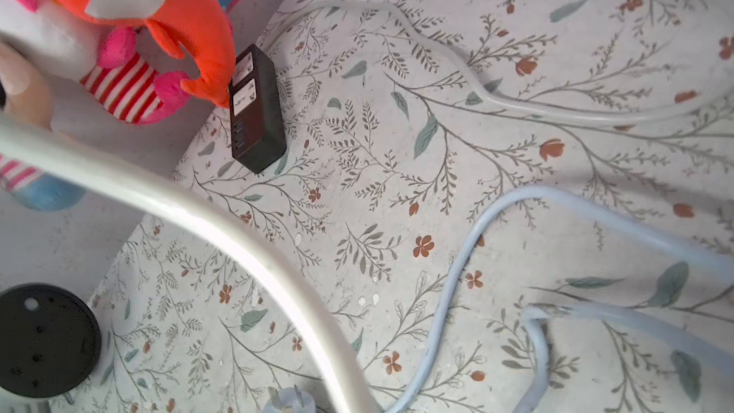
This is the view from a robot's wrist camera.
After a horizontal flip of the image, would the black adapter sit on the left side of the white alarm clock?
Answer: yes
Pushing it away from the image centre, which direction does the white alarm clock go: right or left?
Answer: left
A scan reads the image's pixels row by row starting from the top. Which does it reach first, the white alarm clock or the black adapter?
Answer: the black adapter
